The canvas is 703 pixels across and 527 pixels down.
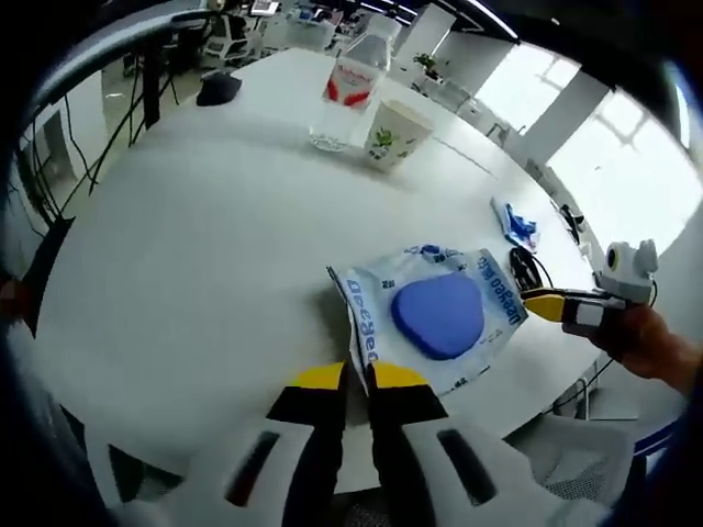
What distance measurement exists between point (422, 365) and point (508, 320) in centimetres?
12.4

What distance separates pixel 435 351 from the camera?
0.161m

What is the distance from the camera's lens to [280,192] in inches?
7.56

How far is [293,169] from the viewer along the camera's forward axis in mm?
215

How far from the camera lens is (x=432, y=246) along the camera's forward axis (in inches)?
8.84

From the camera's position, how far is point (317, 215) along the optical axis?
196mm

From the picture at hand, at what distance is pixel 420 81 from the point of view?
242.4cm

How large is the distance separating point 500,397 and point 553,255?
53.4 cm

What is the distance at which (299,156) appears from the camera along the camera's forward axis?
229mm

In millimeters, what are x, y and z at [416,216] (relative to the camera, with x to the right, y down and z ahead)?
(66, -52, 255)

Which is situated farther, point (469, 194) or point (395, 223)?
point (469, 194)

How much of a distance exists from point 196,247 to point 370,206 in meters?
0.165

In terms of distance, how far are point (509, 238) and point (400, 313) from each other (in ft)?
1.019

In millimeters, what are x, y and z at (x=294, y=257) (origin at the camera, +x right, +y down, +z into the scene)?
(-47, -3, 166)

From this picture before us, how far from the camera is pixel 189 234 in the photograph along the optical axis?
0.451ft

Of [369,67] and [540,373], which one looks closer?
[369,67]

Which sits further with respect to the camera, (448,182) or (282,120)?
(448,182)
